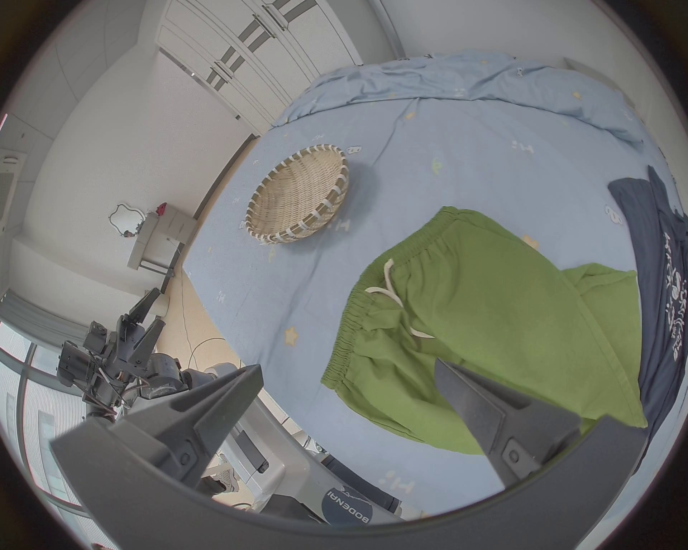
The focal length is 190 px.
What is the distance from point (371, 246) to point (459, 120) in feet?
1.313

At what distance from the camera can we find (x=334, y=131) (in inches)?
20.83

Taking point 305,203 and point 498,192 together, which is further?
point 305,203

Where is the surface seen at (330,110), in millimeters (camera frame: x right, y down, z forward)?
(-54, -697, 621)

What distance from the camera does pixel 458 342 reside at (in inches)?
7.39

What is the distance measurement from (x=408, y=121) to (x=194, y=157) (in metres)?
3.184

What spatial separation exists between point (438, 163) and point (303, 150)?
318mm

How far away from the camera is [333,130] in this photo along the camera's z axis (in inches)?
21.07

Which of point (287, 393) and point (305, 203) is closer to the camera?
point (287, 393)

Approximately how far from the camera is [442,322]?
0.668 ft

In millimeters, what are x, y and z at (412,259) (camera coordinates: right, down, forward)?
(98, -23, 253)

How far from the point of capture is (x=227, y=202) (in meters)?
0.754

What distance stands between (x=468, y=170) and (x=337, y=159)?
27.4 centimetres

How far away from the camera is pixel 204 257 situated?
2.184ft

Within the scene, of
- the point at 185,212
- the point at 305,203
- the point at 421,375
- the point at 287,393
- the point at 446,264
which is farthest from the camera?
the point at 185,212

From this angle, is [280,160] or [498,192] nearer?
[498,192]

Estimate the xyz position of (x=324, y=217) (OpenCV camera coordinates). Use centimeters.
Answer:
(-3.4, -10.5, 32.6)

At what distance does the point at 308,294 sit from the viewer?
350 mm

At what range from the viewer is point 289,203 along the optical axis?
0.470 metres

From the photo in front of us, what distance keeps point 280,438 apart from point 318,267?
0.326 meters

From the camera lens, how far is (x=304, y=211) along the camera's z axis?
1.444ft

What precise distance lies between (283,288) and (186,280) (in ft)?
8.664

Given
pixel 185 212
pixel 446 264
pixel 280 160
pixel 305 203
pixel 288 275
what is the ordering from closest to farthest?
pixel 446 264 → pixel 288 275 → pixel 305 203 → pixel 280 160 → pixel 185 212
